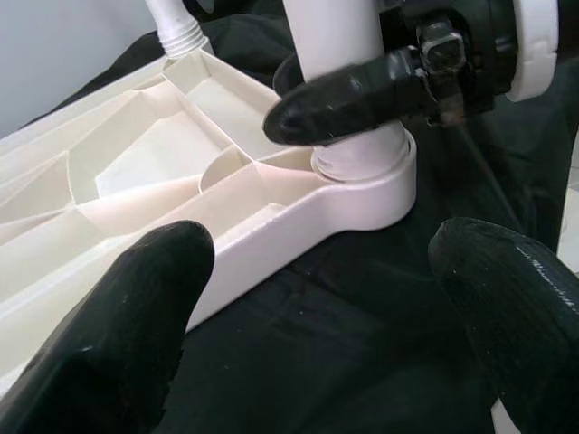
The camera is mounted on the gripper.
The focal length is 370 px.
[INFO] the spot at pixel x=284, y=257 depth value: 14.4 centimeters
[INFO] front-most of the spot at pixel x=169, y=289, the spot at pixel x=270, y=420: the spot at pixel x=169, y=289
[INFO] the spot at pixel x=284, y=257 → the spot at pixel x=146, y=84 length: 19.2 centimeters
[INFO] the spot at pixel x=146, y=84 depth from viewpoint: 26.3 centimeters
[INFO] the spot at pixel x=169, y=289 → the spot at pixel x=193, y=59 length: 25.5 centimeters
[INFO] spatial distance the spot at pixel x=427, y=64 to the spot at pixel x=270, y=420: 11.8 centimeters
[INFO] the spot at pixel x=193, y=59 z distance from camera: 28.1 centimeters
[INFO] the spot at pixel x=307, y=165 range from camera: 15.0 centimeters
